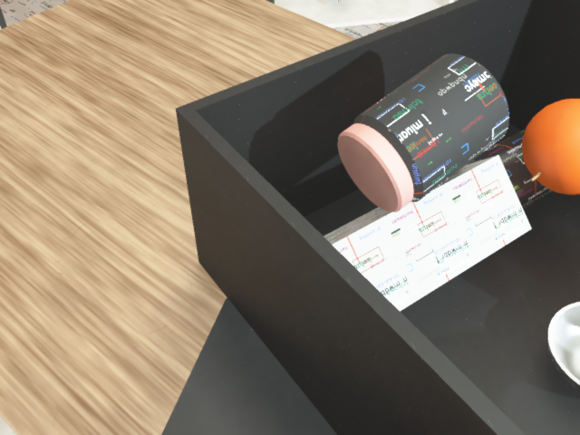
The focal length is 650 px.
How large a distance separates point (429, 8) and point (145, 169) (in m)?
0.90

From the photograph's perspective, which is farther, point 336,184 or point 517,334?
point 336,184

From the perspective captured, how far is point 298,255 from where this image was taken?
0.39m

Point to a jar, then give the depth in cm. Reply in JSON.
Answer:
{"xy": [424, 131], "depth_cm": 45.2}

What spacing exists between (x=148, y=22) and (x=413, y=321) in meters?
0.59

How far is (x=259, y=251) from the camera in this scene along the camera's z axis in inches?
17.60

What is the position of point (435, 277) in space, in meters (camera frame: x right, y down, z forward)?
(0.112, 0.046, 0.498)

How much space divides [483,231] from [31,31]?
0.68m

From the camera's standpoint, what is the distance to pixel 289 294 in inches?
17.09

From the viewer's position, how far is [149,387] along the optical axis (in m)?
0.50

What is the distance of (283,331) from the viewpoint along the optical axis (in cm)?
47.5

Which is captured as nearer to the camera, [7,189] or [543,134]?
[543,134]

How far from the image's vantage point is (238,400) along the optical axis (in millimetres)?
491

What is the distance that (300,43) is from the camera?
0.86 m

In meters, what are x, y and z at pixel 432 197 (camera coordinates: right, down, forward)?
(0.112, -0.016, 0.506)

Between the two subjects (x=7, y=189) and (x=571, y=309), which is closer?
(x=571, y=309)

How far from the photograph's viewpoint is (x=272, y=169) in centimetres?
55.6

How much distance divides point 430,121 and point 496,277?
189 millimetres
